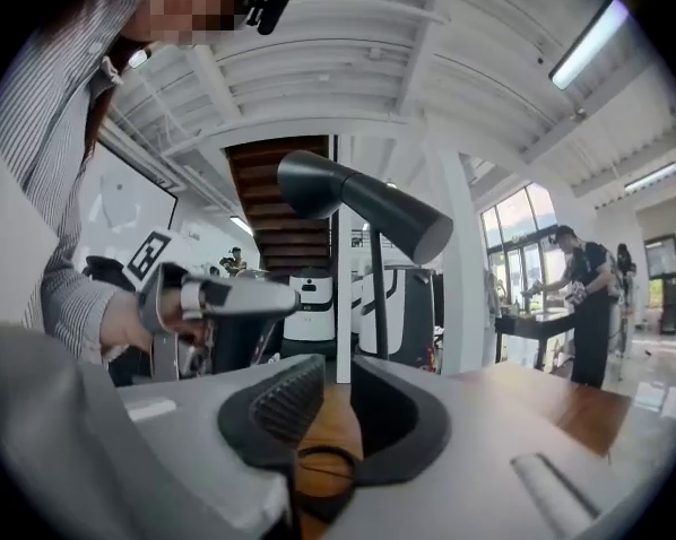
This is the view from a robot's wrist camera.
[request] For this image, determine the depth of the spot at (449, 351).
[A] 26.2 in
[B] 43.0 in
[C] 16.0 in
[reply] B
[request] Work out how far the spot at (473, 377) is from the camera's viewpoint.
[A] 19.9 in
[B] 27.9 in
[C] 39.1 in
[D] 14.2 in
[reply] A
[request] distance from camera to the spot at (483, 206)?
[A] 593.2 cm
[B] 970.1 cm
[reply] A
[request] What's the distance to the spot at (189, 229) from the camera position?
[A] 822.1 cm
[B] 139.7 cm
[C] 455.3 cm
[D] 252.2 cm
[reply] D
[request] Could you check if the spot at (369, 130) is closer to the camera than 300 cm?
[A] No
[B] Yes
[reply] B
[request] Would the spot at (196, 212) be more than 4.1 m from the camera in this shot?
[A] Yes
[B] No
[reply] B
